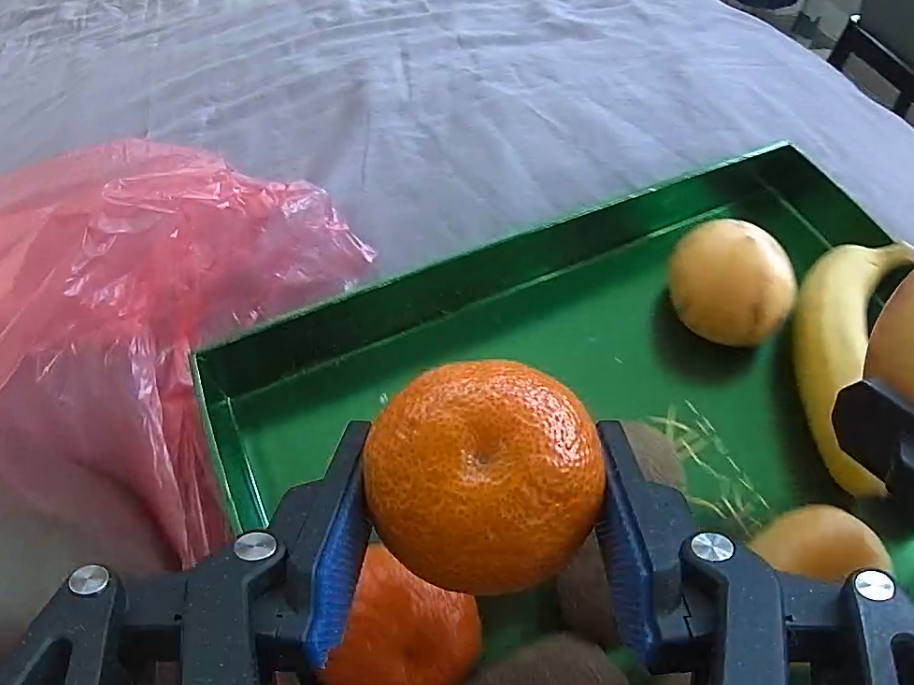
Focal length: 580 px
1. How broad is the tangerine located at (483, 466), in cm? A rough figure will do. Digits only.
4
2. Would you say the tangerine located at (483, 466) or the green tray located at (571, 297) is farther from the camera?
green tray
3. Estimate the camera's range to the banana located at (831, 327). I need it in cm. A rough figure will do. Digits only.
19
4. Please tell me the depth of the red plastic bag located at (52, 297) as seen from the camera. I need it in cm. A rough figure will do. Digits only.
16
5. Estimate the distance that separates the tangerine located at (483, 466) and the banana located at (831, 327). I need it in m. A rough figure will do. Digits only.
0.17
